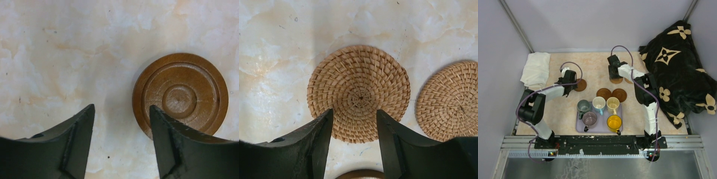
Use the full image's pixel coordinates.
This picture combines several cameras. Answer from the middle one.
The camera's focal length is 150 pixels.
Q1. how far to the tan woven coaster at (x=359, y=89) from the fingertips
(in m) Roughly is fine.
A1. 0.02

